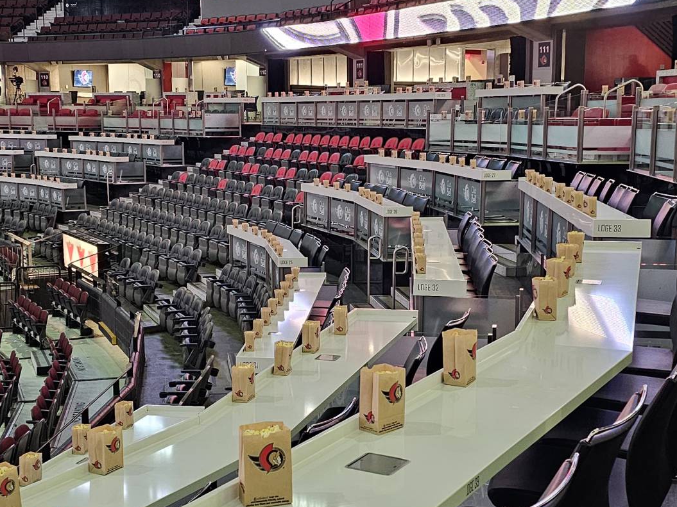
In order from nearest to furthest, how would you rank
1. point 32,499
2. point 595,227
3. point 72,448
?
point 32,499 → point 72,448 → point 595,227

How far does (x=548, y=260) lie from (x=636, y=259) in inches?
48.3

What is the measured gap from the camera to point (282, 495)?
2.53 metres

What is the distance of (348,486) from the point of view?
264 centimetres

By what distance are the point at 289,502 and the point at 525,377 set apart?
143 centimetres

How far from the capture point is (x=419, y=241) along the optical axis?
27.6 ft

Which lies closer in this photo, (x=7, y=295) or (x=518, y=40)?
(x=7, y=295)

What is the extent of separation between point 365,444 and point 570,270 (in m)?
2.71

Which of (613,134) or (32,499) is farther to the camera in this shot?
(613,134)

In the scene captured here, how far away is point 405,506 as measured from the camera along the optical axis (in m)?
2.46

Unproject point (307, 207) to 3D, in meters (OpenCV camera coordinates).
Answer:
(-0.47, -0.68, 14.63)

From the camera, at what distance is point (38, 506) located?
3.07m

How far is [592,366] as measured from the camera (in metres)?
3.79

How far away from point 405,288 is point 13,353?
497 centimetres

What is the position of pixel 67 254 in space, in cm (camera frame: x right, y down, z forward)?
(-490, 3, 1777)

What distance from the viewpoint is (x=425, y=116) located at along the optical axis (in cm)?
1885

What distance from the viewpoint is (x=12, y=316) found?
16.0 meters

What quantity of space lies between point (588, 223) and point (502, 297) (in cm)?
101

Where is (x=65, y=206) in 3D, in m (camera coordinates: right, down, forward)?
(-6.01, -1.04, 21.68)

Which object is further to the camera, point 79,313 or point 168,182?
point 168,182

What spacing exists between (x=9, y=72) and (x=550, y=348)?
37.7 meters

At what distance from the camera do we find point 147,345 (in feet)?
39.0

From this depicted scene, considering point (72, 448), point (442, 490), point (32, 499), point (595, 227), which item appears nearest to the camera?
point (442, 490)
